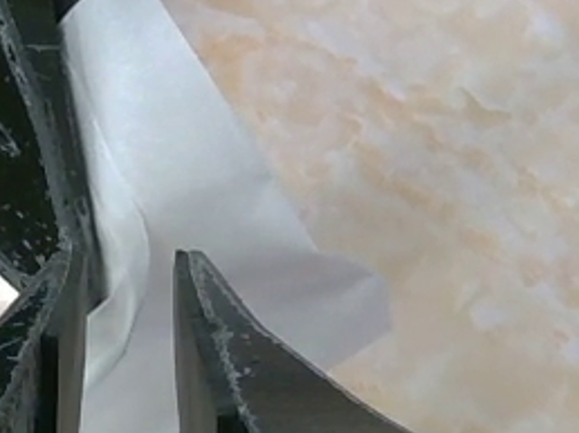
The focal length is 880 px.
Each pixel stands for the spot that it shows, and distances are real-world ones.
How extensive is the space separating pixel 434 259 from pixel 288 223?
27.8 centimetres

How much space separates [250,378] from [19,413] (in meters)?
0.024

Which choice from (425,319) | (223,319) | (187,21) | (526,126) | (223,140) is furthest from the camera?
(187,21)

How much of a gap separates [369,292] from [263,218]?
0.124ft

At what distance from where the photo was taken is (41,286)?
0.121 meters

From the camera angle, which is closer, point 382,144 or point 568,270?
point 568,270

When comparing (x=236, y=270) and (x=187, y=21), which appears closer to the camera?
(x=236, y=270)

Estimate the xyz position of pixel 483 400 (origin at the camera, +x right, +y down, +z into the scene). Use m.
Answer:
(0.081, 0.078, 0.400)

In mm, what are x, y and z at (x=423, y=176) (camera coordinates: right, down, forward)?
(63, -20, 438)

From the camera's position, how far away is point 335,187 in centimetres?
44.0

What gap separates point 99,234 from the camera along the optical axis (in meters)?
0.158

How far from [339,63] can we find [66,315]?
367 millimetres

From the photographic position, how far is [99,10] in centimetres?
13.9

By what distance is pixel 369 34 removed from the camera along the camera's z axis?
18.42 inches

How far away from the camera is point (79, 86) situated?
0.148 meters

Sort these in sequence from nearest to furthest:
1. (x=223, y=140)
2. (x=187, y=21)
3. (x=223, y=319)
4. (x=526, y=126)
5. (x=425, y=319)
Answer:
(x=223, y=319), (x=223, y=140), (x=425, y=319), (x=526, y=126), (x=187, y=21)

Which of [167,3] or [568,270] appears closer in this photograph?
[568,270]

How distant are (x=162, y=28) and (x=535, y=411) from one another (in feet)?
1.006

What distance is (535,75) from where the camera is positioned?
0.451 meters

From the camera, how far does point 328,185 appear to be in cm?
44.1

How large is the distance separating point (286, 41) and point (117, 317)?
1.095ft

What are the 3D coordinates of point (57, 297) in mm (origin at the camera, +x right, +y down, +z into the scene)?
(-31, 11, 115)

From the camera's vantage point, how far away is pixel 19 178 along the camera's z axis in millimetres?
155
